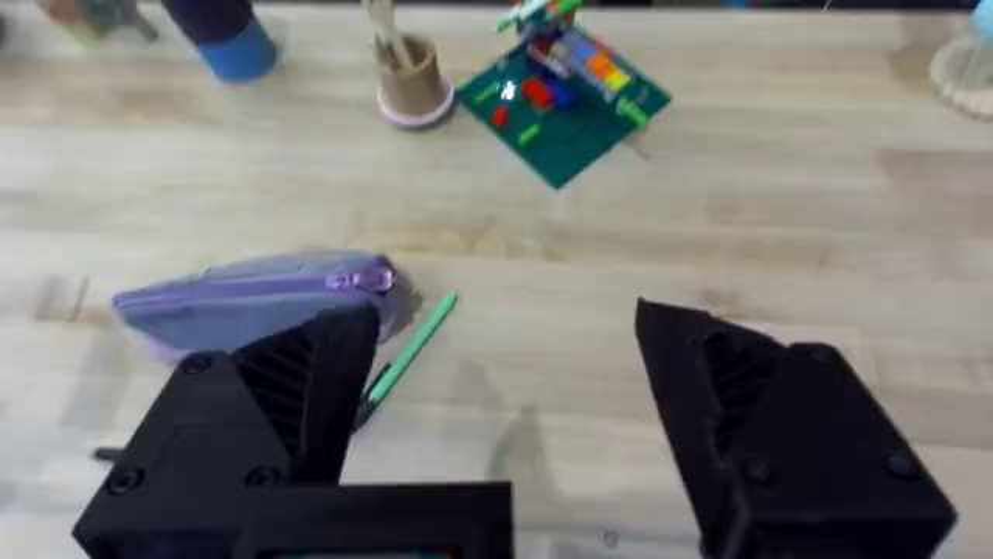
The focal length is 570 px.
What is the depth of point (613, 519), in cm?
42.7
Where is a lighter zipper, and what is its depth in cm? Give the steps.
Location: (283, 284)
Endpoints: (117, 314), (405, 290)
Apparent size = √((405 − 117)² + (314 − 290)²) = 289 px
Actual size ≈ 22.8 cm
Depth = focal length × actual size ÷ apparent size = 570 × 22.8 ÷ 289 = 45.0 cm
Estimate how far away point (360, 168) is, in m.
0.568
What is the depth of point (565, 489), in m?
0.437
